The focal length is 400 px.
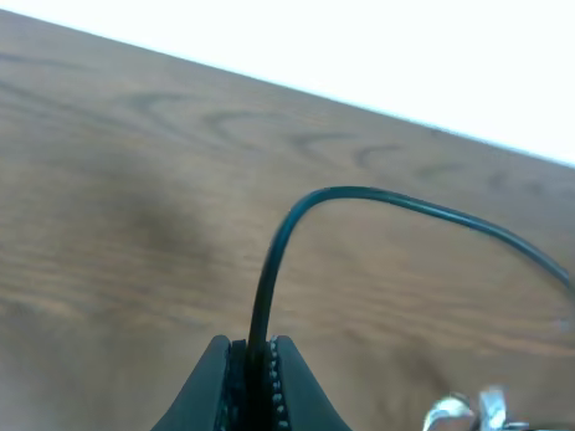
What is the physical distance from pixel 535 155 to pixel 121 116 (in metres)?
0.68

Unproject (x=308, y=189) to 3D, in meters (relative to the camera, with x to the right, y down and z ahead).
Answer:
(0.024, -0.031, 0.492)

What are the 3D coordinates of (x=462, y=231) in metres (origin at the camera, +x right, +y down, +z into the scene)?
(0.235, 0.022, 0.566)

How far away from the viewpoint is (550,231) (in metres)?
0.65

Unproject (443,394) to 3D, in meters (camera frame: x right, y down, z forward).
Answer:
(0.161, 0.185, 0.429)

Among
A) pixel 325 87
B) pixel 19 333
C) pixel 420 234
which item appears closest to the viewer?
pixel 19 333

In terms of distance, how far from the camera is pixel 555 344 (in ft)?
1.74

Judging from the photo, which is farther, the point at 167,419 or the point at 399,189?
the point at 399,189

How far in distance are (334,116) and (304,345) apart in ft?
1.08

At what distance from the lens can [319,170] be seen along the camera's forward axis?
515 mm

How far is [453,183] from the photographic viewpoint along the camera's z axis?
0.61 m

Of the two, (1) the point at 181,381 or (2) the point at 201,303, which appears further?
(2) the point at 201,303

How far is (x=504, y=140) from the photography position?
0.69 m

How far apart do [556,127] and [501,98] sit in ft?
0.43

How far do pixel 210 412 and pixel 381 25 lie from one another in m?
0.52

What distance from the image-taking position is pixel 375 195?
1.749 feet

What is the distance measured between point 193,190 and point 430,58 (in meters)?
0.36

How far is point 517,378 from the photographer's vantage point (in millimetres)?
478

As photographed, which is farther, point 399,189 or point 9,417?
point 399,189

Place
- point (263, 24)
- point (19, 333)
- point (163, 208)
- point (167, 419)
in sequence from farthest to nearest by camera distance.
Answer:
point (263, 24) → point (163, 208) → point (19, 333) → point (167, 419)

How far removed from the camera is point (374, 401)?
393 millimetres

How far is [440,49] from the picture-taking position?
0.53 meters

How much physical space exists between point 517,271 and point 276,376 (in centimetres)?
58.4
